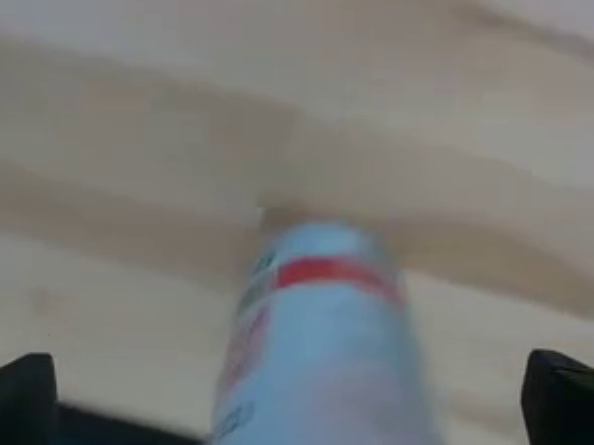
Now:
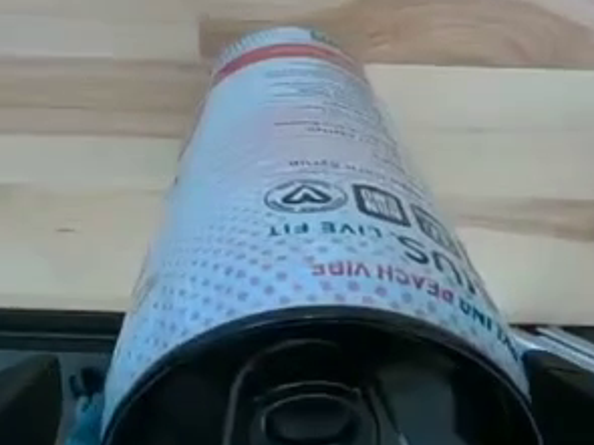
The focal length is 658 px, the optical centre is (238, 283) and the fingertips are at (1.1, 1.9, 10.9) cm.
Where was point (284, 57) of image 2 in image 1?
[346, 283]
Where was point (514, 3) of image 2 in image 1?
[547, 253]
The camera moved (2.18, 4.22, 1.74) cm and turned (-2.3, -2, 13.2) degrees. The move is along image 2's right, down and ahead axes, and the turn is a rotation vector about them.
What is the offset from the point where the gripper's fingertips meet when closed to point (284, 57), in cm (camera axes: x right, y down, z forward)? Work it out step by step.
In image 1: (346, 283)
Lens distortion: small
Without the rotation = (346, 283) rotated by (2.3, 2, -13.2) degrees = (364, 229)
Shift in y = 229 - 57 = 172 px
Pixels from centre = 229 - 283 = -54 px
Depth = (focal length · move down - pixels from centre · move ahead) / shift = (658 · 4.22 - (-54) · 1.74) / 172 = (2776.76 - (-93.96)) / 172 = 2870.72 / 172 = 16.7 cm
Right of the camera = (x - centre x) · depth / focal length = (284 - 238) · 16.7 / 658 = 1.2 cm
Down from the camera = (y - centre y) · depth / focal length = (57 - 283) · 16.7 / 658 = -5.7 cm
Offset = (right, down, depth) - fingertips = (1.2, -5.7, 16.7) - (1.1, 1.9, 10.9) = (0.1, -7.6, 5.8) cm
Between the fingers? no
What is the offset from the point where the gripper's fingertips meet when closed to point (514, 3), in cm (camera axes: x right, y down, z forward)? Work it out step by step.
In image 1: (547, 253)
Lens distortion: small
Without the rotation = (547, 253) rotated by (2.3, 2, -13.2) degrees = (558, 152)
Shift in y = 152 - 3 = 149 px
Pixels from centre = 152 - 283 = -131 px
Depth = (focal length · move down - pixels from centre · move ahead) / shift = (658 · 4.22 - (-131) · 1.74) / 149 = (2776.76 - (-227.94)) / 149 = 3004.7 / 149 = 20.2 cm
Right of the camera ≈ 8.6 cm
Down from the camera ≈ -8.7 cm
Offset = (right, down, depth) - fingertips = (8.6, -8.7, 20.2) - (1.1, 1.9, 10.9) = (7.5, -10.6, 9.3) cm
Between the fingers? no
